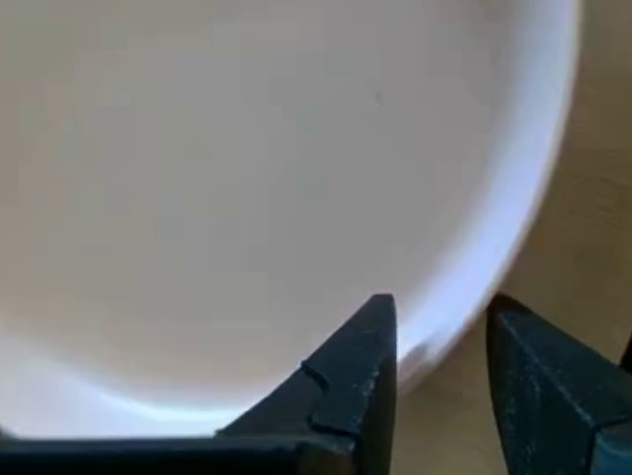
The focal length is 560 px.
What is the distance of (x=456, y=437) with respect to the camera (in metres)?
0.288

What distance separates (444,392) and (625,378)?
9.08 inches

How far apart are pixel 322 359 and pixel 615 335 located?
0.738 feet

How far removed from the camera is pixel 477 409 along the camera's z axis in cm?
28.2

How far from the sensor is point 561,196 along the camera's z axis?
0.254 m

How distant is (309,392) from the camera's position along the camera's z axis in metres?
0.068

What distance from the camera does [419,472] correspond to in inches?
11.73

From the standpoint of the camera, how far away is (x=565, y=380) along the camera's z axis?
0.068m

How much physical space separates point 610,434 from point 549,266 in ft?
0.717

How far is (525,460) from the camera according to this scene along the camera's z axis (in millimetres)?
81

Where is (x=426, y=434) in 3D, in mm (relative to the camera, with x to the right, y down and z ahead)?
(59, 104, 294)

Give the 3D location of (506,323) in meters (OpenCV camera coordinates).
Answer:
(0.031, 0.014, 0.088)

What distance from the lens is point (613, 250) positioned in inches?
9.71

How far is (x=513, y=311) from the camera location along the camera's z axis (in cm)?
9.3

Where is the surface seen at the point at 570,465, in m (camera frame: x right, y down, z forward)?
(0.031, 0.028, 0.065)

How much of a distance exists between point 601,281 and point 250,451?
10.05 inches
